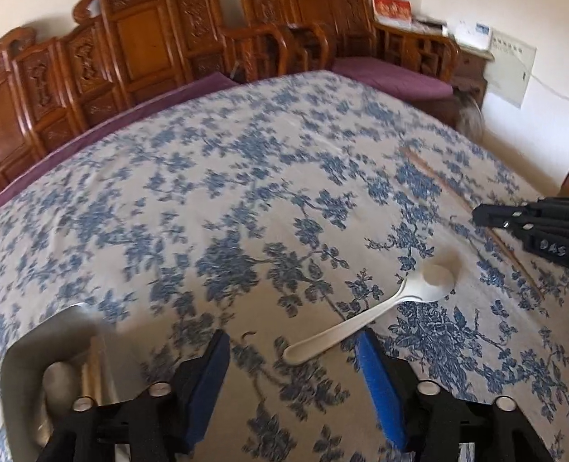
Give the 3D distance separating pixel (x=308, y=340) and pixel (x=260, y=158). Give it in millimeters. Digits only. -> 232
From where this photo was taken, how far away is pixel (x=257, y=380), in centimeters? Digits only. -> 16.1
